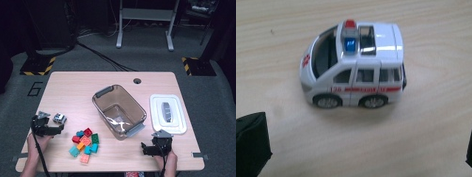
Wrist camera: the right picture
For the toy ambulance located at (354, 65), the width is 60 mm.
